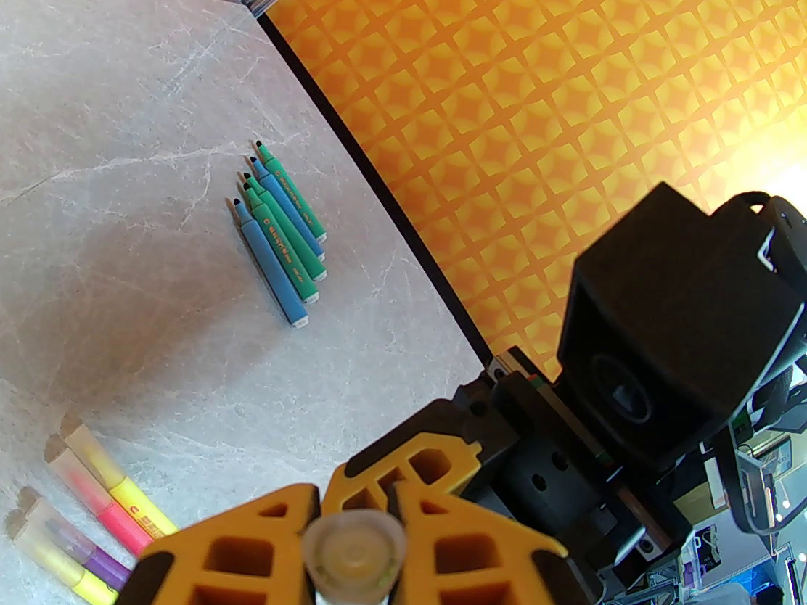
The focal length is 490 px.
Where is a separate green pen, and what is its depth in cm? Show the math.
Pixel: (318, 272)
Edge pixels: (247, 173), (322, 278)
Size in the image = sqrt((322 - 247)^2 + (278 - 173)^2) = 129 px
Physical size: about 12.0 cm
Depth = focal length * physical size / size in the image = 490 * 12.0 / 129 = 45.6 cm
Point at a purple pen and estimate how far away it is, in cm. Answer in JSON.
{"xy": [43, 517], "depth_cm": 16.8}
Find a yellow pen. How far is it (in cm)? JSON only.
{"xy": [125, 491], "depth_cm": 20.9}
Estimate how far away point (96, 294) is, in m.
0.269
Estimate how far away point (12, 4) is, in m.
0.293
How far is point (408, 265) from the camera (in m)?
0.661
